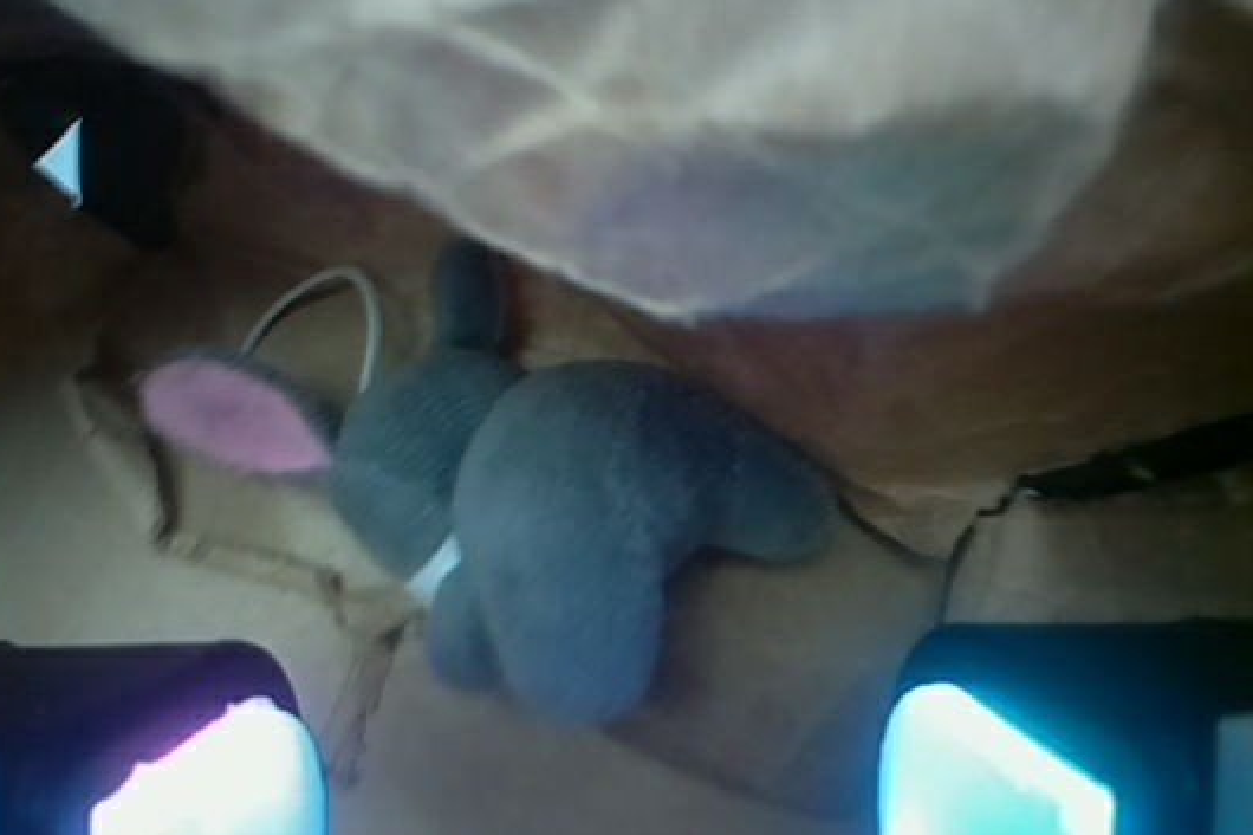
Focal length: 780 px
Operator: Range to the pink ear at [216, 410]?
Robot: 10.7 cm
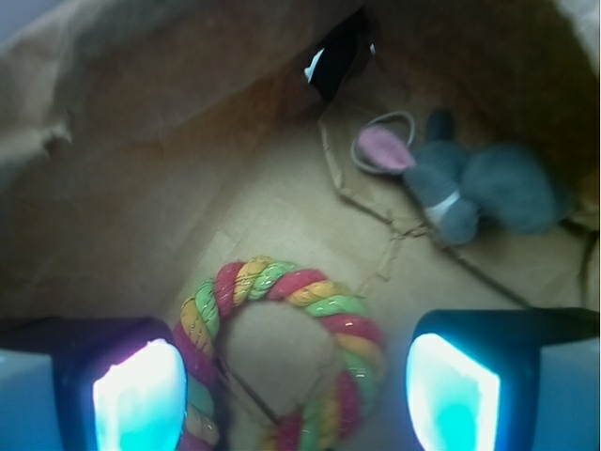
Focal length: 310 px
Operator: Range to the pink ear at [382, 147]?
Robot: 13.1 cm
